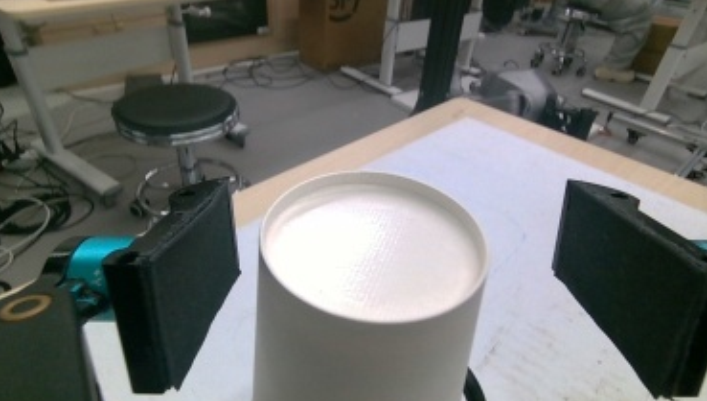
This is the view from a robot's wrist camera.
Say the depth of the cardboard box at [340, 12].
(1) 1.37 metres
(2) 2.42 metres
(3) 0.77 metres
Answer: 2
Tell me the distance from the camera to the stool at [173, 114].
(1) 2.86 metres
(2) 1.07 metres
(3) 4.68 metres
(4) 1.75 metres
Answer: 2
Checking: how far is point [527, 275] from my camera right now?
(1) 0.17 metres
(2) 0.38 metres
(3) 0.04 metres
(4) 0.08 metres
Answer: 2
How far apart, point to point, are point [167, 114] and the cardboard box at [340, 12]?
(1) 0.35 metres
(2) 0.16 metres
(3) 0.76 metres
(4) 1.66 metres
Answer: 4
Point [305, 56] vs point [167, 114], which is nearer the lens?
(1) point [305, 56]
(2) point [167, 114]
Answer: 2
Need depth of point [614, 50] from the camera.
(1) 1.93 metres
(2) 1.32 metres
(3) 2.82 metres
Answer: 3
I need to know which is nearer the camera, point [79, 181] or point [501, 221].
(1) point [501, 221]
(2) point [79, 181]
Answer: 1
